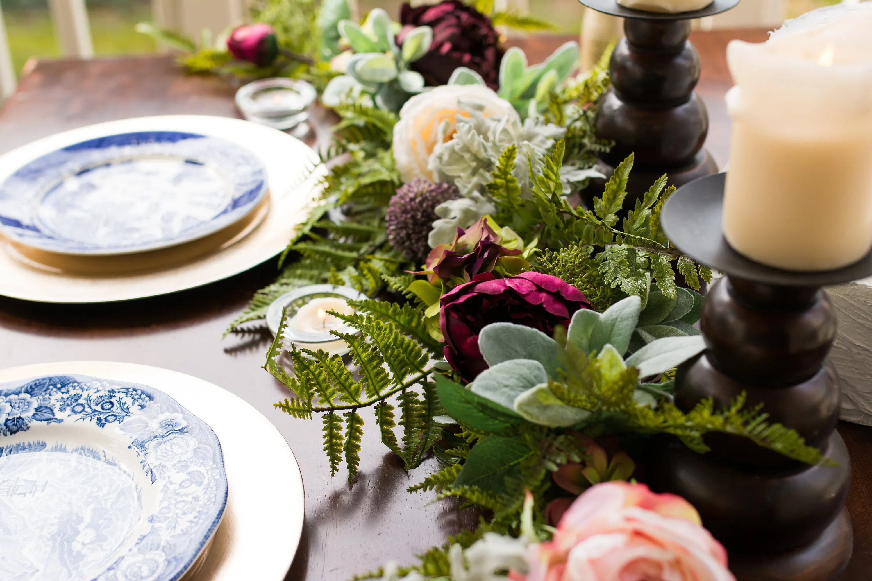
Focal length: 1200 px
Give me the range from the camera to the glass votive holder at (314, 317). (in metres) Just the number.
1.016
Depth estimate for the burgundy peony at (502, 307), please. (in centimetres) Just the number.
82.3
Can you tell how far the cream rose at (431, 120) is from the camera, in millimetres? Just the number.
1079
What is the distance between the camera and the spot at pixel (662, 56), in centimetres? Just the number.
97.8
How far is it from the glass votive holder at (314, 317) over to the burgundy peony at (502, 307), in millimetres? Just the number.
245
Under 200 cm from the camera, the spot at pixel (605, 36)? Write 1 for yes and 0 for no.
1
